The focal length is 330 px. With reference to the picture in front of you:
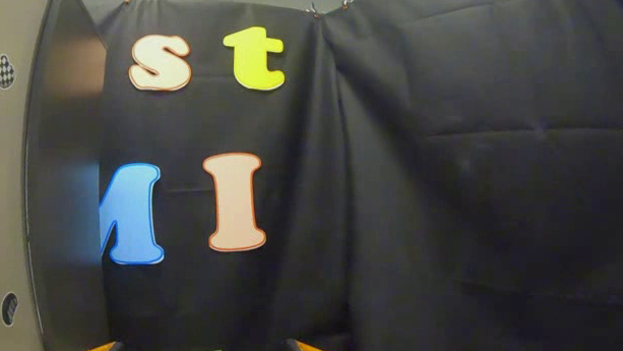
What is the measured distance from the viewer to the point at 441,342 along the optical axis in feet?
1.977

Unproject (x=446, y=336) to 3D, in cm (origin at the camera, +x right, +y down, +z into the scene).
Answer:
(33.3, 37.1, 60.2)

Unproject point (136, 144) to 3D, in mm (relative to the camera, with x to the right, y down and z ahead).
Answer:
(-450, -102, 762)

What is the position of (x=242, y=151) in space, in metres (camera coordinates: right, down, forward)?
(-0.188, -0.077, 0.883)

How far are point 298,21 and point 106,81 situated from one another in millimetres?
692

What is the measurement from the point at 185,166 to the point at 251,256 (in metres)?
0.332

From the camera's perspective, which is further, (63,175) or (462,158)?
(462,158)

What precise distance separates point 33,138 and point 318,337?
2.988ft

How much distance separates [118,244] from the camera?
69.1 centimetres

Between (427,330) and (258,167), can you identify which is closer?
(427,330)

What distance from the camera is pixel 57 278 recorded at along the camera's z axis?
312 millimetres

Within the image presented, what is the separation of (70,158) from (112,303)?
20.44 inches

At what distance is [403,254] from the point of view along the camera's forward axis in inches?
28.57

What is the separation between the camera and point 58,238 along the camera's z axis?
332 millimetres

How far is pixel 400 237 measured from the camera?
74.1cm

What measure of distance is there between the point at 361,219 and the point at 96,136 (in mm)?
659

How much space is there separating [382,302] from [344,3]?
103.3 cm

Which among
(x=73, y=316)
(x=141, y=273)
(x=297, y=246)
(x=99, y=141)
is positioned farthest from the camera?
(x=297, y=246)

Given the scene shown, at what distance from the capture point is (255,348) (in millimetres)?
823

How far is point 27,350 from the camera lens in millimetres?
209

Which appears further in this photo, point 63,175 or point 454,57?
point 454,57

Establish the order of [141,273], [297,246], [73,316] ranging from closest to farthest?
[73,316] < [141,273] < [297,246]

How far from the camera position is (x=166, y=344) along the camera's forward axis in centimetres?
71.9
